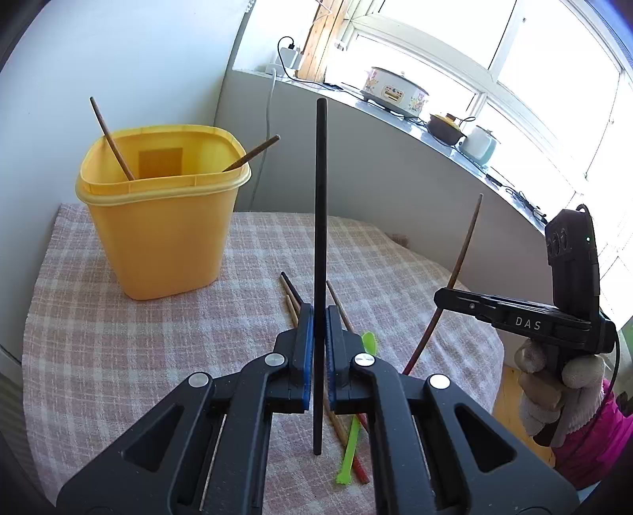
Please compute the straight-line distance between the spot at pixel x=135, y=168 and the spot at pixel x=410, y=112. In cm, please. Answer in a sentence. The 3D distance between the spot at pixel x=135, y=168 and the spot at pixel x=410, y=112 comes to 88.6 cm.
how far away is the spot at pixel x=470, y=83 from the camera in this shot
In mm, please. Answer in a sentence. Measured from the camera, the spot at pixel x=470, y=83 is 763 mm away.
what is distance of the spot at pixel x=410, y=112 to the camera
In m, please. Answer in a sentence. Seen from the camera, the spot at pixel x=410, y=112 lies at a depth of 0.754 m.
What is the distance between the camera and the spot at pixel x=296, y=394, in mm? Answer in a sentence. From the lens, the spot at pixel x=296, y=394 is about 67 mm away.
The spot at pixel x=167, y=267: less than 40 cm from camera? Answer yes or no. yes
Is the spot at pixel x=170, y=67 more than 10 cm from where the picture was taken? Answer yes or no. yes
